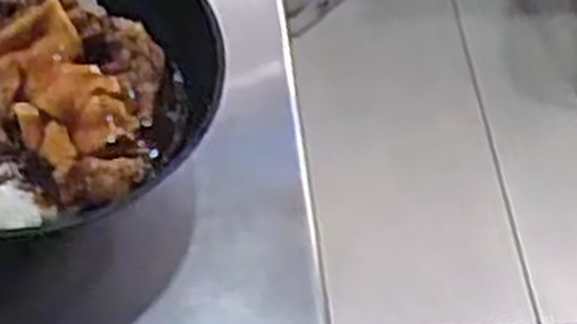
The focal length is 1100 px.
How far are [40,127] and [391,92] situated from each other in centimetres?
129.1

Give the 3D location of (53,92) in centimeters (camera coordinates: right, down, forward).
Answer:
(-10.5, -3.1, 48.6)

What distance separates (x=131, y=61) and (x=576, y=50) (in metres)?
1.301

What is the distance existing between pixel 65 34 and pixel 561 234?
1.116 m

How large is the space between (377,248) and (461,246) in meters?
0.116

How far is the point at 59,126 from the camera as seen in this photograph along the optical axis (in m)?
0.481

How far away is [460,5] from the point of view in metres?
1.731

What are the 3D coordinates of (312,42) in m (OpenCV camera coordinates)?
(0.036, -0.185, 1.713)

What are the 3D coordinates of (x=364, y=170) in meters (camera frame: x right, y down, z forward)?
(0.116, 0.013, 1.703)

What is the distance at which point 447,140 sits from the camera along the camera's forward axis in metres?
1.744

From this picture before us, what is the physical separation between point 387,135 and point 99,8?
1.225 m

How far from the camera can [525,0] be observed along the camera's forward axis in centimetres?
172.6

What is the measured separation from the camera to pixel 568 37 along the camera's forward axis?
1.694 metres

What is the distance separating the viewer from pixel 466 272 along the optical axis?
4.985 feet

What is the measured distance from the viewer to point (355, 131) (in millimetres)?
1707

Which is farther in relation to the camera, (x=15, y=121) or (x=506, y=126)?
(x=506, y=126)

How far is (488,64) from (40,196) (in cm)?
128.4

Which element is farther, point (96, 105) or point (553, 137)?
point (553, 137)

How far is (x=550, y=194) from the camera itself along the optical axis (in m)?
1.552

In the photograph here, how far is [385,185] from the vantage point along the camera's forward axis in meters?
1.681
